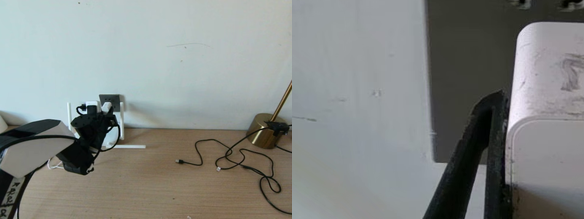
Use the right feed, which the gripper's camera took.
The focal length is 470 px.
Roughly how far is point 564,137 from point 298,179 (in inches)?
5.74

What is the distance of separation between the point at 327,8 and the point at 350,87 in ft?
0.097

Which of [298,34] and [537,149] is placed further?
[298,34]

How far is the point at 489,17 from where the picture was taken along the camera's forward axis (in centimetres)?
14.8

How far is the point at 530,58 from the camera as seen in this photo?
110mm

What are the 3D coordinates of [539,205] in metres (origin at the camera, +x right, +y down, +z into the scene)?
(0.022, 0.021, 0.099)

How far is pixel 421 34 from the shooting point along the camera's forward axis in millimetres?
164

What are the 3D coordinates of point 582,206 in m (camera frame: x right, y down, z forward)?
(0.031, 0.021, 0.097)

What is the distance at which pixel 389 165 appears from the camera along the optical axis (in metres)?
0.198

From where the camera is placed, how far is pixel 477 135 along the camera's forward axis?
11.4cm

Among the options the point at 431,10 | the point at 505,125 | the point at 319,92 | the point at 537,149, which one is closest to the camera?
the point at 537,149

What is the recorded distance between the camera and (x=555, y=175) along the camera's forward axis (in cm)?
9.5

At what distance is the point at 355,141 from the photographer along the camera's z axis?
19.4 cm

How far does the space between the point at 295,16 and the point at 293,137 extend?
0.168ft

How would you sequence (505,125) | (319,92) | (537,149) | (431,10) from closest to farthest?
(537,149), (505,125), (431,10), (319,92)

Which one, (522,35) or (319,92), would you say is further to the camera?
(319,92)

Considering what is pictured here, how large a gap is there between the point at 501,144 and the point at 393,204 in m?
0.114

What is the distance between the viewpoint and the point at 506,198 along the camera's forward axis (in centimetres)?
9.8

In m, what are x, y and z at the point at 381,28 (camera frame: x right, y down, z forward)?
(-0.018, -0.027, 0.165)

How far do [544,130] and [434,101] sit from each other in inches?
3.18

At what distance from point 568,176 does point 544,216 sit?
0.040 feet

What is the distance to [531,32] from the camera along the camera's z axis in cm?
12.2
